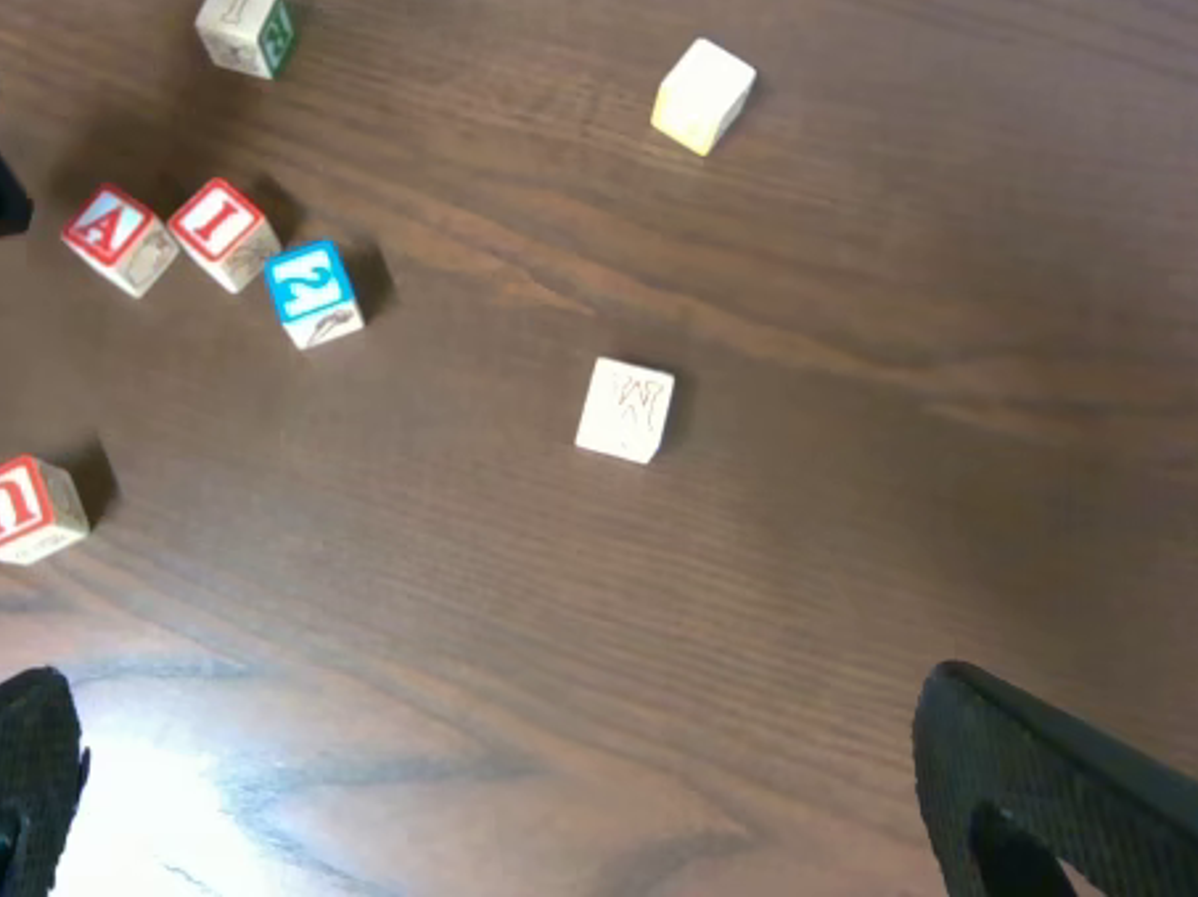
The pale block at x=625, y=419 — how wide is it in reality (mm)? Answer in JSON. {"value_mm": 30}
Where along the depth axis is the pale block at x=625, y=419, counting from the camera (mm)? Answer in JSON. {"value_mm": 324}
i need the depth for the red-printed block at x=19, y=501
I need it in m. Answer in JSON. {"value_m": 0.321}
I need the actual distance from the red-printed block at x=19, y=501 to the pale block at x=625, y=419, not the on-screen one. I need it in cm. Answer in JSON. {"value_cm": 23.0}
